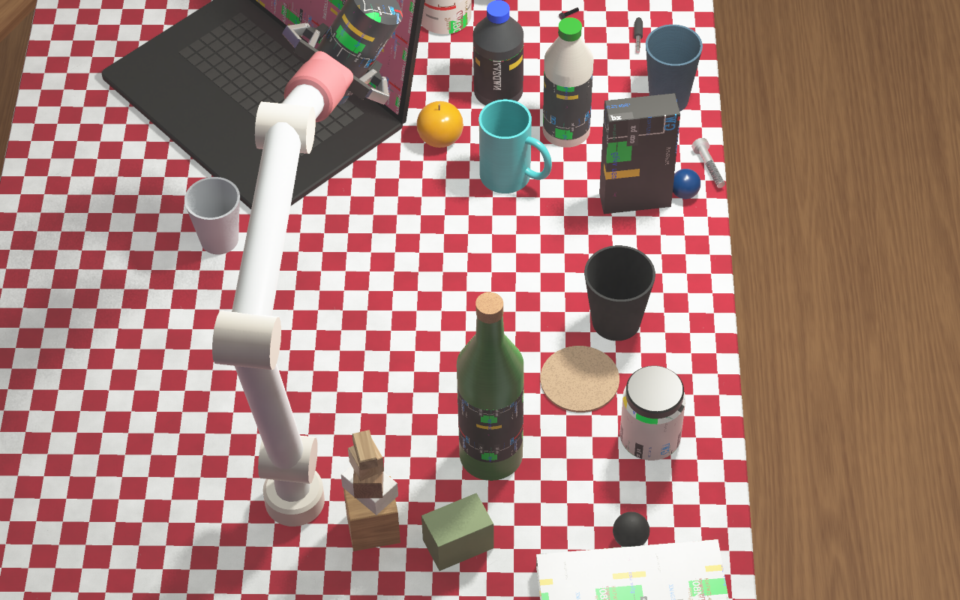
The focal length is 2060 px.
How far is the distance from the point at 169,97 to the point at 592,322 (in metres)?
0.681

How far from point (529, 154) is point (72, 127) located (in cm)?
62.7

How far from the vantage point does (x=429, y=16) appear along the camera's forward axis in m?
2.850

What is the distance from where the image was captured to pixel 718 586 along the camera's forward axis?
2319 millimetres

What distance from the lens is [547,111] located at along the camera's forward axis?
2.715m

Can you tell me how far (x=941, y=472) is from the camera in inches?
124.22

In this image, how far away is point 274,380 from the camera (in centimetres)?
210.8

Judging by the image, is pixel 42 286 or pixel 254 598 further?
pixel 42 286

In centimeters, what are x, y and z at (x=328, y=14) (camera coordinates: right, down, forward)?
(-20.5, -38.6, 277.9)

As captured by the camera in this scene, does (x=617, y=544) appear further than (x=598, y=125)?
No

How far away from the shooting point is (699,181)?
2.673 meters

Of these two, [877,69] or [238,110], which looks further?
[877,69]

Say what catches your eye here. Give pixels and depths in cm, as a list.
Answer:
- mug (508,147): 262.9 cm
- cup (214,213): 265.5 cm

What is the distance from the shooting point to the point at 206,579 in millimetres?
2361

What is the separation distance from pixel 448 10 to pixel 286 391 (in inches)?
24.84

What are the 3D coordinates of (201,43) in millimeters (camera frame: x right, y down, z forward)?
(-387, -356, 2853)

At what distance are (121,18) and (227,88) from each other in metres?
0.221

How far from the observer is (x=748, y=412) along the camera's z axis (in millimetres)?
3224
